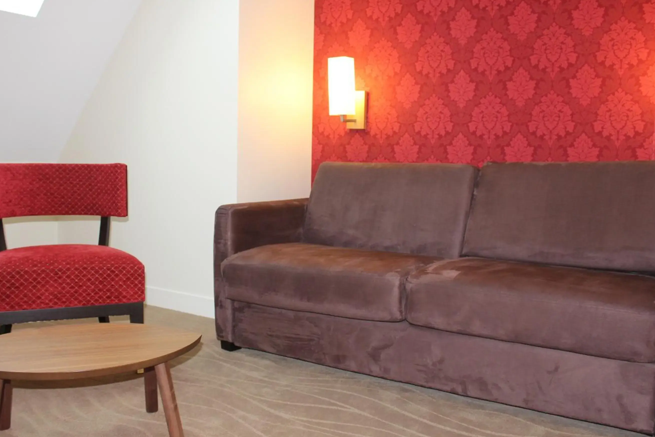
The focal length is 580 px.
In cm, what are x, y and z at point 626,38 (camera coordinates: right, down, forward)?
(133, -80, 263)

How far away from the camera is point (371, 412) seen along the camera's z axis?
6.46 feet

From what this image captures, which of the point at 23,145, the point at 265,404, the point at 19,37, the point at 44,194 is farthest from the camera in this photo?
the point at 23,145

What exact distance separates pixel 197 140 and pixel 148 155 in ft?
1.38

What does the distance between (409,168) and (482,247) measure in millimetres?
565

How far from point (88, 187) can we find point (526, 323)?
1.95 meters

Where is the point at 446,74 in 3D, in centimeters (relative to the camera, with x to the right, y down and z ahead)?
(62, -76, 307)

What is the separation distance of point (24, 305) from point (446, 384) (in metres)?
1.52

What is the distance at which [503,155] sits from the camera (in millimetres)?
2944

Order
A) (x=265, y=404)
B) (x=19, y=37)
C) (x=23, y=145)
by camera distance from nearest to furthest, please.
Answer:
(x=265, y=404) < (x=19, y=37) < (x=23, y=145)

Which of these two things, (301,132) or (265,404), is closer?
(265,404)

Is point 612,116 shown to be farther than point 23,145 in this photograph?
No

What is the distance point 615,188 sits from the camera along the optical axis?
2284mm

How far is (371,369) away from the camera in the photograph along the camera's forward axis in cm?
220

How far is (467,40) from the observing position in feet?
9.84

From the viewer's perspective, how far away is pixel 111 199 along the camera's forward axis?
2.61m

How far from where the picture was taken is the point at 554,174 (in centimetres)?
243

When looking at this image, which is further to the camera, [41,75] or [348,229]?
[41,75]

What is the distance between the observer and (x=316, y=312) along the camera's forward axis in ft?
7.50

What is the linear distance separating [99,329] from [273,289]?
2.49 ft

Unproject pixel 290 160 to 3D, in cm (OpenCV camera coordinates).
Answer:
(-21, -34, 341)

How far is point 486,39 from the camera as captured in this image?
2948mm

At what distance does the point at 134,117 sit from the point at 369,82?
1.42 meters
